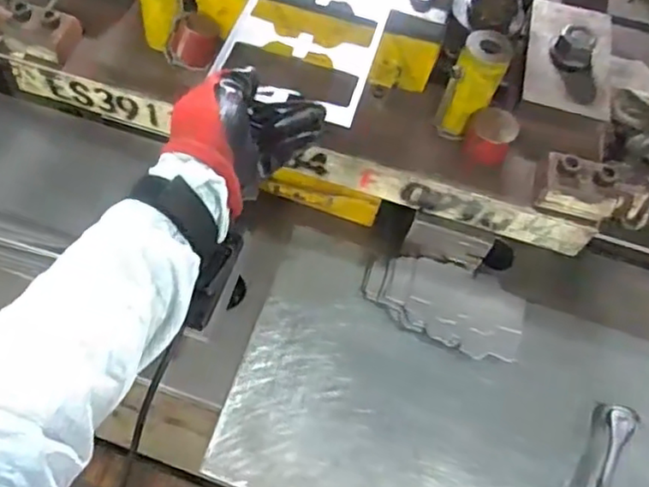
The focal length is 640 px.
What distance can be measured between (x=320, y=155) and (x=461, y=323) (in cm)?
20.7

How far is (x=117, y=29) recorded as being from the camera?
24.52 inches

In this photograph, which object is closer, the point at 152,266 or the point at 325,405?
the point at 152,266

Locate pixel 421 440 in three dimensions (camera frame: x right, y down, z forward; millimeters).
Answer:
(85, 175, 609)

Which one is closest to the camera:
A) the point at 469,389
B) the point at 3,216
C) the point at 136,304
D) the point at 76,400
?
the point at 76,400

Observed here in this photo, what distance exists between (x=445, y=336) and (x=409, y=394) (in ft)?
0.208

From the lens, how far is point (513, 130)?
0.565 meters

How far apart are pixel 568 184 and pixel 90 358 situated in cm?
41.7

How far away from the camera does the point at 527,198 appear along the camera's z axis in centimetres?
58.4

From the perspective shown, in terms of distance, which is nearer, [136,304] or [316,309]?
[136,304]

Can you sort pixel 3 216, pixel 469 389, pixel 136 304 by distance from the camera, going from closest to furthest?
pixel 136 304, pixel 3 216, pixel 469 389

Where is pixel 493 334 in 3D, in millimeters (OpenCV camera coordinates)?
(155, 82, 627)

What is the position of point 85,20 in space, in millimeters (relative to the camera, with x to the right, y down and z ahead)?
(-254, -236, 637)

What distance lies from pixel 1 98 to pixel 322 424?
43.9 centimetres

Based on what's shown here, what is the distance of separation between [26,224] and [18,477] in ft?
1.078

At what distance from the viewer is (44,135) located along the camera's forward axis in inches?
23.10

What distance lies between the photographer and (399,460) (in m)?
0.596

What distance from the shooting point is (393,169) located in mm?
587

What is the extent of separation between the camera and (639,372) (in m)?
0.667

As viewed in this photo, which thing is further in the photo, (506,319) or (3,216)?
(506,319)

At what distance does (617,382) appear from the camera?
657mm

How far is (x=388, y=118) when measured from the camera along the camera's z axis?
0.607 metres

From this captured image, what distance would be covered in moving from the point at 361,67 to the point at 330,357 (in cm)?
28.0
